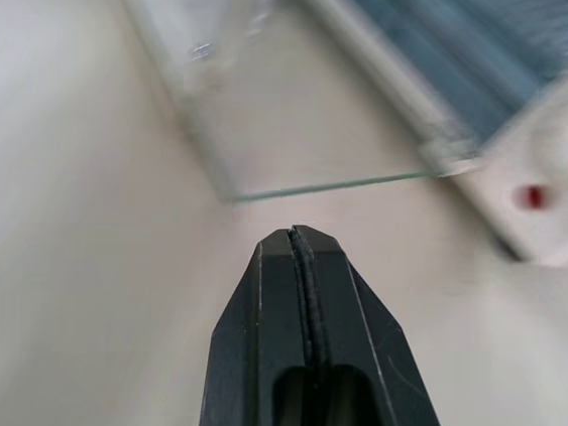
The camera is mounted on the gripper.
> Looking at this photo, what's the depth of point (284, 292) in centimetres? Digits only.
6.8
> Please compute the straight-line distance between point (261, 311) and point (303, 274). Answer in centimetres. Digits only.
1.3
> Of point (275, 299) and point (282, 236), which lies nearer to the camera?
point (275, 299)
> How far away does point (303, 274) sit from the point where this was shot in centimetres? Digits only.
7.4
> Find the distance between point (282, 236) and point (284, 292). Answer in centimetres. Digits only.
2.1
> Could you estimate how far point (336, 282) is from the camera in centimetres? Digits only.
7.0
